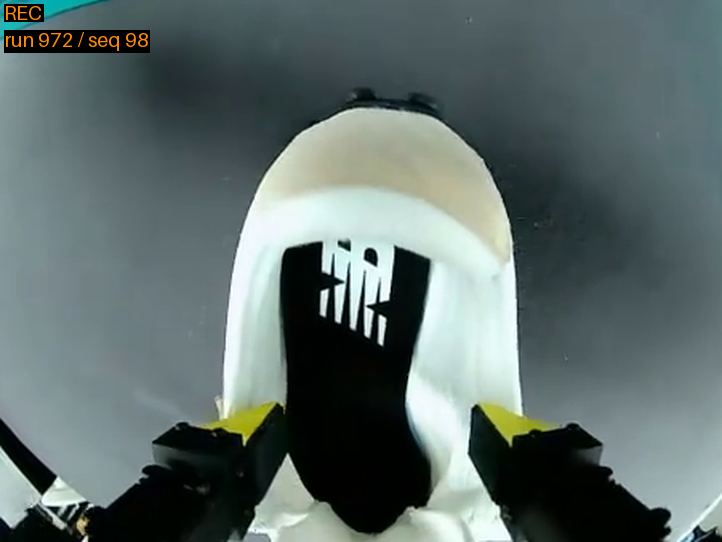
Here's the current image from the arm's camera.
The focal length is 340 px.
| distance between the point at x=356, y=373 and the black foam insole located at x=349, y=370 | 3mm |
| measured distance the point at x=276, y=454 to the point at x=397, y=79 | 168mm |
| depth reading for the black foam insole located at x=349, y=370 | 145mm |
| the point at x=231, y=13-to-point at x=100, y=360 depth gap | 73mm |
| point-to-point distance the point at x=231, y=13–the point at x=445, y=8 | 117mm |
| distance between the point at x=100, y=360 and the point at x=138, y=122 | 191mm |
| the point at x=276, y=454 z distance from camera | 95mm |
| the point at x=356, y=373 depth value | 146mm |
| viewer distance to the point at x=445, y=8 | 132mm |
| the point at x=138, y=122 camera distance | 159mm |
